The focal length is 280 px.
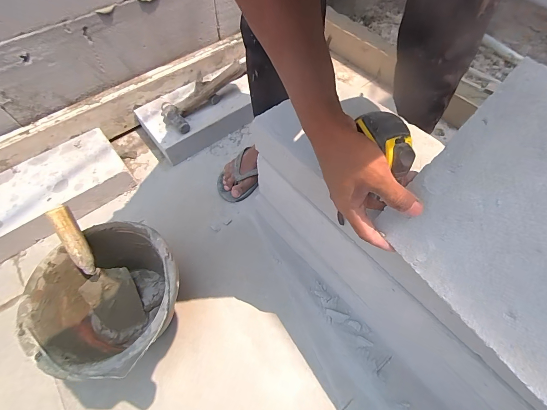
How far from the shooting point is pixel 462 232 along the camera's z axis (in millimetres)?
272

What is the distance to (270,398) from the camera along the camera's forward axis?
20.66 inches

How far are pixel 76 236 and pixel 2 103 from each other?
44.3 cm

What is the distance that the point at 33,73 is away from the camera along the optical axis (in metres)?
0.66

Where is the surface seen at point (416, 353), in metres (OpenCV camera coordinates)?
(0.241, 0.252, 0.479)

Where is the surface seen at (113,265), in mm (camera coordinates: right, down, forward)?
(-324, 123, 573)

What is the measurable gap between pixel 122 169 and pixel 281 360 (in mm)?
596

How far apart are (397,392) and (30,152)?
102.0 centimetres

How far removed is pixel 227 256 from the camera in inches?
27.24

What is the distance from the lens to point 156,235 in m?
0.53

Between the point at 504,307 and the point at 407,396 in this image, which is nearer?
the point at 504,307

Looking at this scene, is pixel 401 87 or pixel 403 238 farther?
pixel 401 87

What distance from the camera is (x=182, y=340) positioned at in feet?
1.92

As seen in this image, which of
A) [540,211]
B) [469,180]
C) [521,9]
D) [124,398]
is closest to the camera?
[540,211]

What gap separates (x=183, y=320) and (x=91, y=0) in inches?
28.83

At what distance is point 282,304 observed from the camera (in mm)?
616

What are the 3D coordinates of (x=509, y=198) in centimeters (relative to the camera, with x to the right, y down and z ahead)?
(20.7, -0.6, 24.9)

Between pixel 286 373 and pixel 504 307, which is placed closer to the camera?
pixel 504 307

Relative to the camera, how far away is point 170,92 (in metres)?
0.88

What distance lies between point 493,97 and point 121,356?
1.854 ft

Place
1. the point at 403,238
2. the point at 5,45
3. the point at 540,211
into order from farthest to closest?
1. the point at 5,45
2. the point at 403,238
3. the point at 540,211

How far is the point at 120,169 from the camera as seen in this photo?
0.73 m

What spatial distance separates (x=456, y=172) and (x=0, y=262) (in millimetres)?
929
